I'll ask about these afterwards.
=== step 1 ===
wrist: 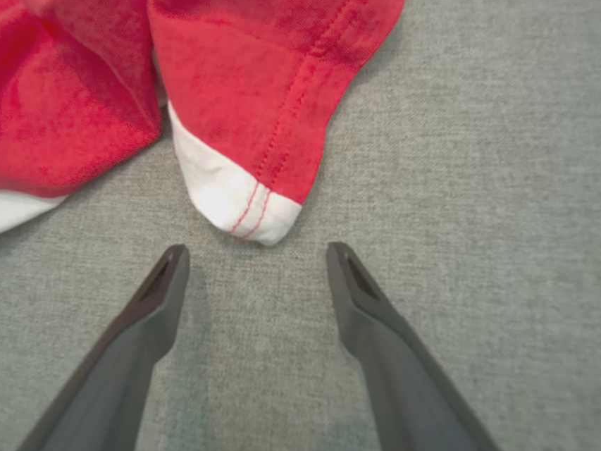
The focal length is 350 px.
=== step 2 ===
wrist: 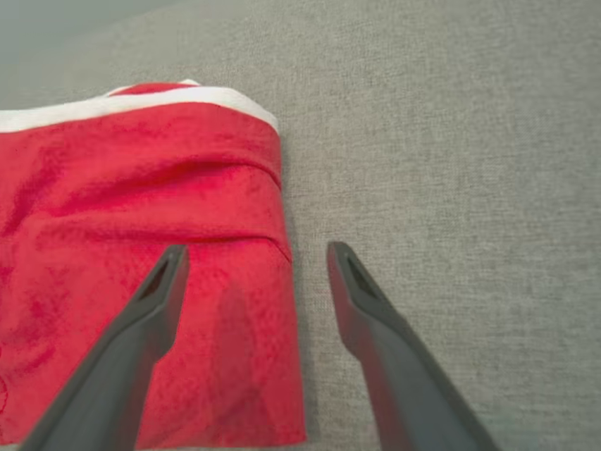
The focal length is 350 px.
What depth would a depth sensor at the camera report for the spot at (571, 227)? Close to 146 mm.
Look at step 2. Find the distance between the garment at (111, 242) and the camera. Roughly 142 mm.
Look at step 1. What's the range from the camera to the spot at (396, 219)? Maybe 109 mm.
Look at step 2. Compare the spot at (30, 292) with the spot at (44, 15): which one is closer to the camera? The spot at (30, 292) is closer to the camera.
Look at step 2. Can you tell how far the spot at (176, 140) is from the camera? It's roughly 145 mm from the lens.
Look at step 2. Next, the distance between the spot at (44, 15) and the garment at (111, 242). The distance is about 731 mm.
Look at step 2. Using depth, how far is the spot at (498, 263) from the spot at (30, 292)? Approximately 193 mm.
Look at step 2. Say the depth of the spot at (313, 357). Around 144 mm.
